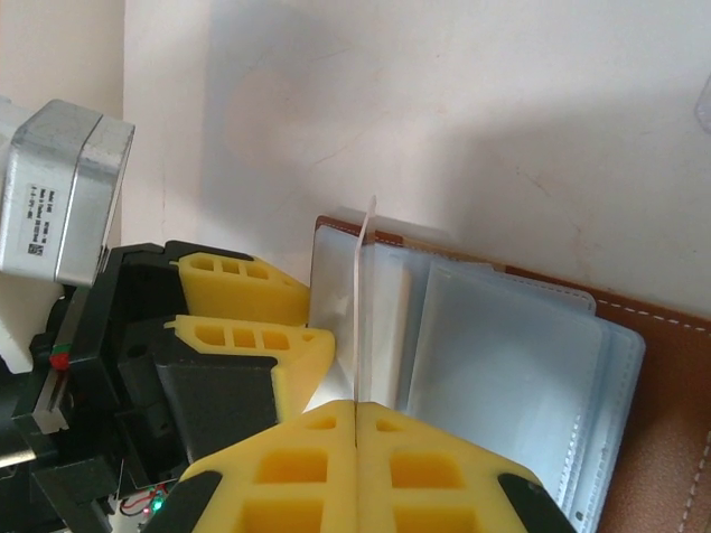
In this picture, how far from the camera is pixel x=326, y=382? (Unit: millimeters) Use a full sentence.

Looking through the camera, pixel x=326, y=382 is about 189 millimeters away.

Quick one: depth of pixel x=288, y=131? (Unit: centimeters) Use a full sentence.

The z-distance from the camera to pixel x=288, y=131 is 22.6 centimeters.

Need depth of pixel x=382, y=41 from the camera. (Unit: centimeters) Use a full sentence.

Seen from the camera, pixel x=382, y=41 lies at a depth of 16.8 centimeters.

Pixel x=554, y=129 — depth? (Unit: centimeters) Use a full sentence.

The z-distance from the camera to pixel x=554, y=129 is 11.7 centimeters.

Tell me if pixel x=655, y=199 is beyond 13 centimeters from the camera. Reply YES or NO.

NO

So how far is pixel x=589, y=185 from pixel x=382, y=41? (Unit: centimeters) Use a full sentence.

The vector from pixel x=589, y=185 to pixel x=382, y=41 has a length of 10.0 centimeters.

